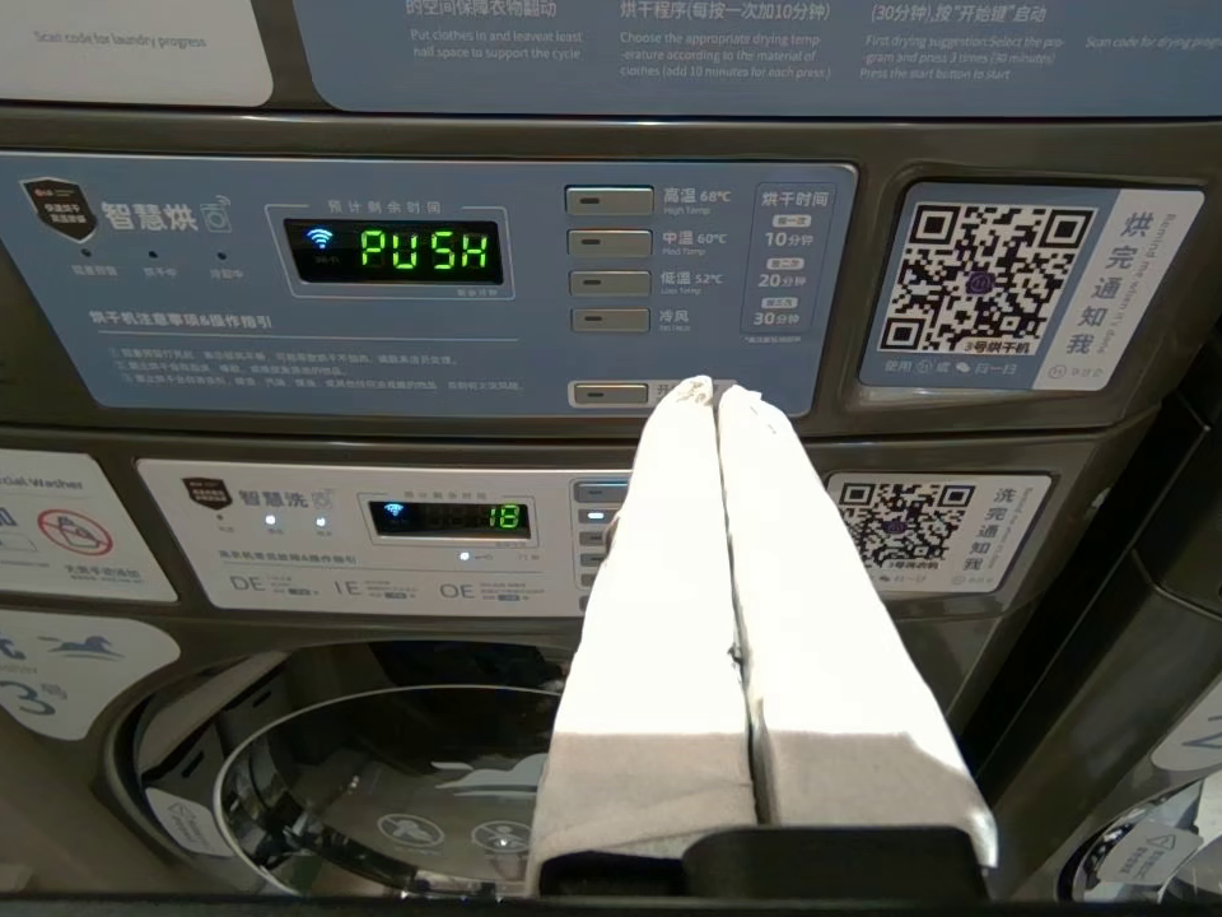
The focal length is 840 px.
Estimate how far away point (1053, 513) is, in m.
0.387
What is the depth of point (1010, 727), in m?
0.620
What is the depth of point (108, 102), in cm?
24.3
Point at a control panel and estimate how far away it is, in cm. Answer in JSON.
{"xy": [396, 279], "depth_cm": 28.2}
